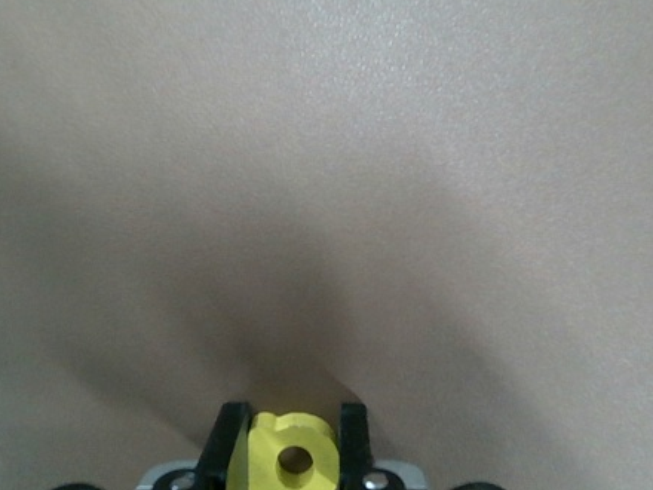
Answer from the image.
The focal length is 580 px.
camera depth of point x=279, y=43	14 cm
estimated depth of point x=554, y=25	14 cm
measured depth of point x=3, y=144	15 cm
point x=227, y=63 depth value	14 cm
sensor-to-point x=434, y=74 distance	14 cm
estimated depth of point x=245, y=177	15 cm
